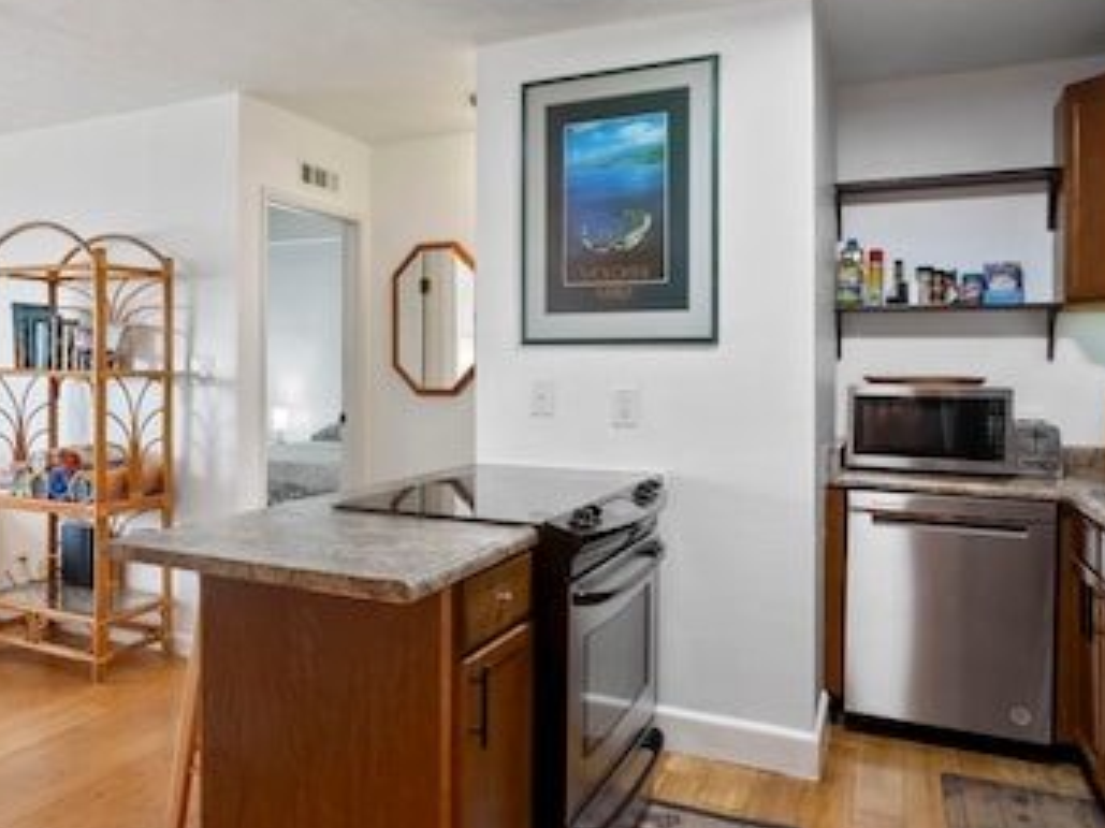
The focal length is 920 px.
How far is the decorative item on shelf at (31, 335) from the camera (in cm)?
407.8
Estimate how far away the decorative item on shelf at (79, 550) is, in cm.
412.5
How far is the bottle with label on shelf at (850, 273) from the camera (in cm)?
352.1
